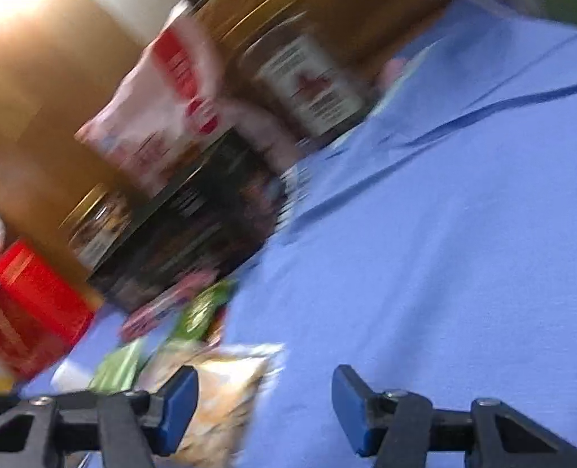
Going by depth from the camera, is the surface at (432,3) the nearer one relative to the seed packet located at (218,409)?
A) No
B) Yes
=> A
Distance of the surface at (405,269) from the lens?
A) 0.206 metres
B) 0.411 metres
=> A
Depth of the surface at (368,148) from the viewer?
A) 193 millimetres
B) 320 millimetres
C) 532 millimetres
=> B
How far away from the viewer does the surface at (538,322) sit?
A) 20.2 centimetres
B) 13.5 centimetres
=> B
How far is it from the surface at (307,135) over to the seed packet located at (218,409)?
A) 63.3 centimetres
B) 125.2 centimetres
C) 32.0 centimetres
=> C
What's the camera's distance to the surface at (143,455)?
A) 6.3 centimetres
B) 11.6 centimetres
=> A
